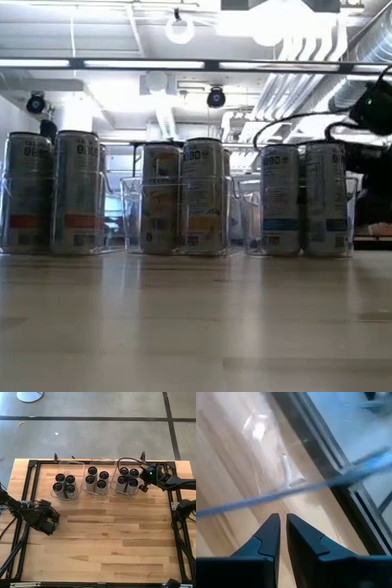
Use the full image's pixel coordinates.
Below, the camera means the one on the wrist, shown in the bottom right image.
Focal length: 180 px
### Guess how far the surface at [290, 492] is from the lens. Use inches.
Around 7.0in.

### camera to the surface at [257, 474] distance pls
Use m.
I'd say 0.162m.

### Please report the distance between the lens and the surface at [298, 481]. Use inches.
7.4in from the camera.

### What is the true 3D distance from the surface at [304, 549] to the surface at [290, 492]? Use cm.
Close to 11.1cm.

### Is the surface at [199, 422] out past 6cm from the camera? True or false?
True.

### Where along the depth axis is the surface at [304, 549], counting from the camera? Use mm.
I'd estimate 70mm.

